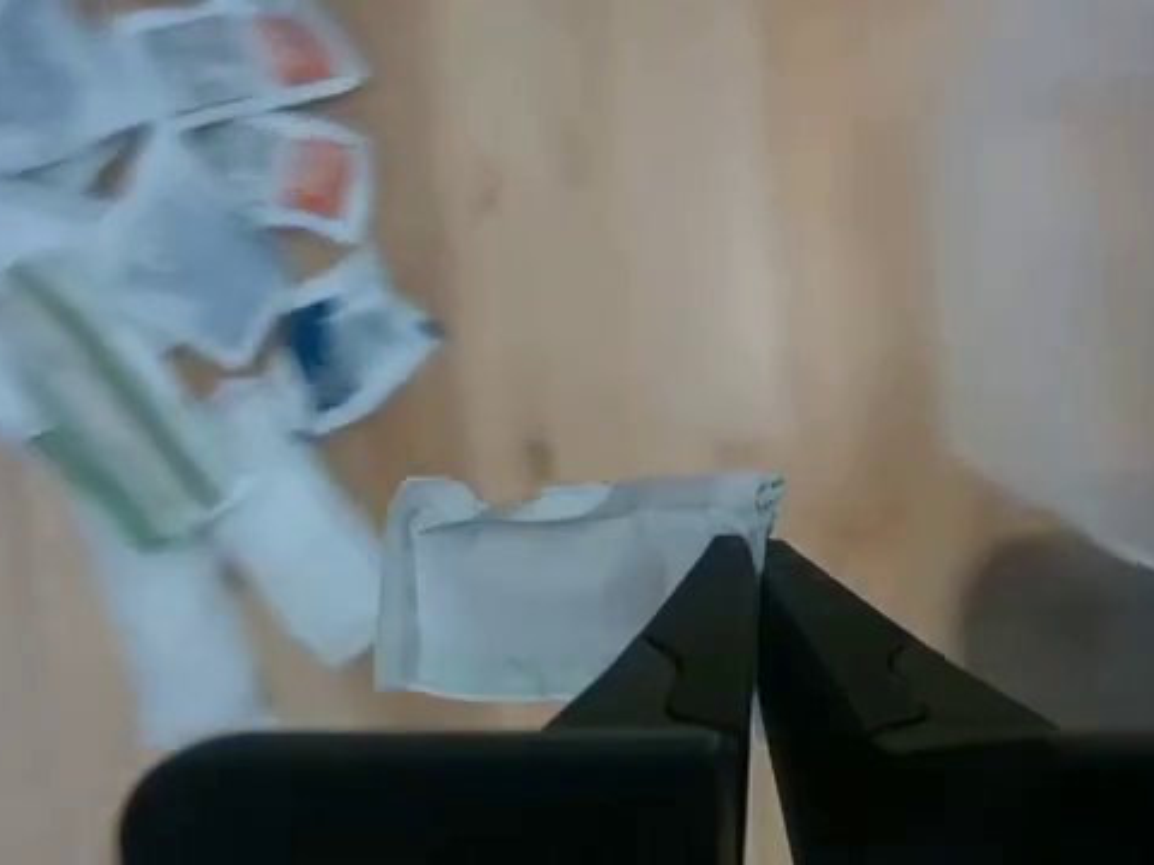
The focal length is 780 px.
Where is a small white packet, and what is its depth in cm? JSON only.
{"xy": [287, 157], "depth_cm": 21.6}
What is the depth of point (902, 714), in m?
0.06
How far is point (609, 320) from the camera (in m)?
0.22
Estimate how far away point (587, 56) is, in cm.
22.2
